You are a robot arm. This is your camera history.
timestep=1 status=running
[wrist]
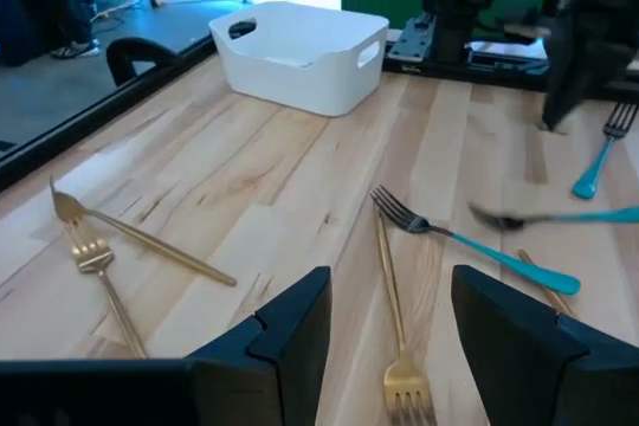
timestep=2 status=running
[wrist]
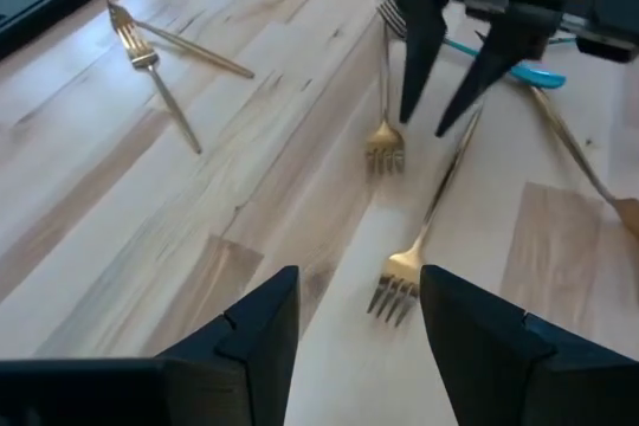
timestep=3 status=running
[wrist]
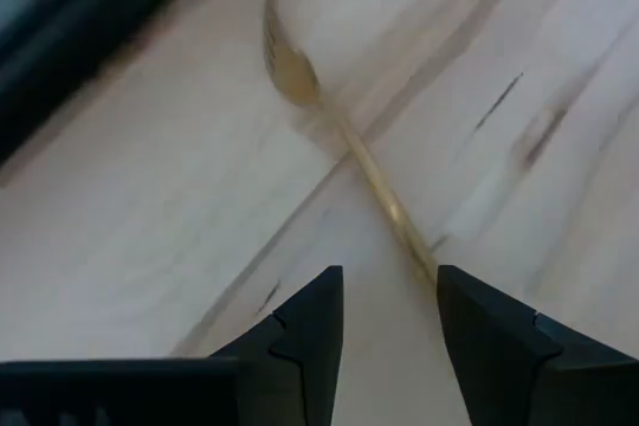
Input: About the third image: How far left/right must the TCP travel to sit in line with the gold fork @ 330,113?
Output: 19 millimeters to the left.
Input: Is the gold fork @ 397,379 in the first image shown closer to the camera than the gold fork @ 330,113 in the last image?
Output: Nope.
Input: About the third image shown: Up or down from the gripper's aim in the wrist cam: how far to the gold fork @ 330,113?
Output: 43 millimeters up.
